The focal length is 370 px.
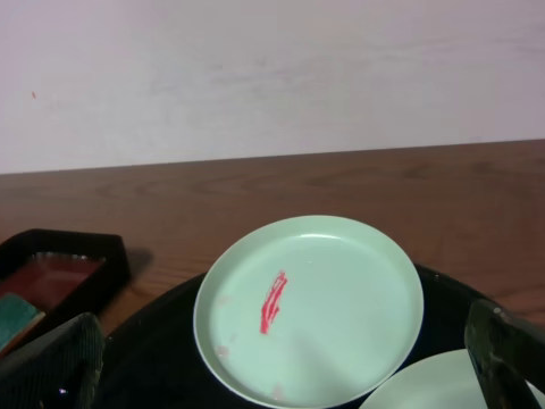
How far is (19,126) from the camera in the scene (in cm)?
75.7

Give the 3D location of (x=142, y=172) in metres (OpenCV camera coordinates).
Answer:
(-0.245, -0.061, 0.695)

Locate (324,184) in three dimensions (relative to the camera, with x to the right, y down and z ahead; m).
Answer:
(0.074, -0.028, 0.526)

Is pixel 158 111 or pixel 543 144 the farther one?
pixel 158 111

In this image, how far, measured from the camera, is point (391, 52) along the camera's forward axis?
0.54 metres

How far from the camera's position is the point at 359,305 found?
29.9cm

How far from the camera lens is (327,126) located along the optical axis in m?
0.59

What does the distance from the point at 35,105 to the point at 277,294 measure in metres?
0.67

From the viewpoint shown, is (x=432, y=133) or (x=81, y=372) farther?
(x=432, y=133)

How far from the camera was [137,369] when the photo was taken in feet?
0.97

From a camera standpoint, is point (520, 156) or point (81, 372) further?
point (520, 156)

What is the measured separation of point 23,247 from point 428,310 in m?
0.48

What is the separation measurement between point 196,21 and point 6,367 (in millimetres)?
580

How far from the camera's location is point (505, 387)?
0.08 meters

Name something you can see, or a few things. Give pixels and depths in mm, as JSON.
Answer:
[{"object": "mint plate", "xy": [334, 283], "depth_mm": 320}, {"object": "tray", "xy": [159, 352], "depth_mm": 307}]

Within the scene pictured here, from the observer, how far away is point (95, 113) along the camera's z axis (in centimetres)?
69.0

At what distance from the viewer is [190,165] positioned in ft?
2.23

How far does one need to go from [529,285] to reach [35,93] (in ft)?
2.72
